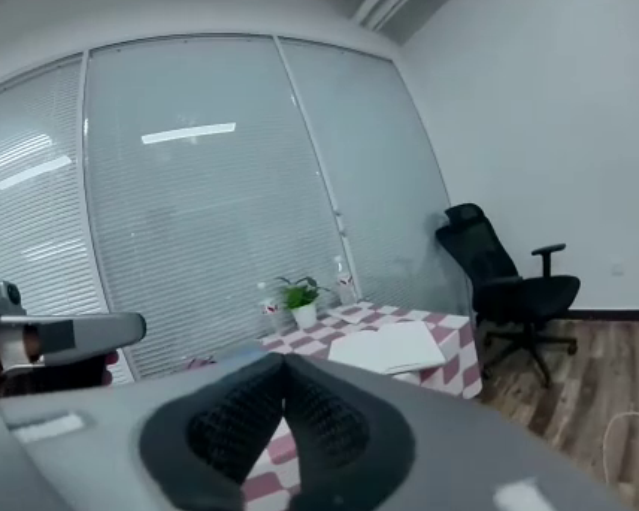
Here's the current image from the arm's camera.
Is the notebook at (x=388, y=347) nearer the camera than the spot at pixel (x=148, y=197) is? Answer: yes
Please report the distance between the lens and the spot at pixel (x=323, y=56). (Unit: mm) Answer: 1235 millimeters
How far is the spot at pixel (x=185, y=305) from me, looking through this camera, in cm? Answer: 79.9 centimeters
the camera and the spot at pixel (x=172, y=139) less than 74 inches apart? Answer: yes
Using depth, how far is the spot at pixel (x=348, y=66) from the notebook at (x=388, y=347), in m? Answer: 1.761 meters
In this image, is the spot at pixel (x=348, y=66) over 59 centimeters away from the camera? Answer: yes
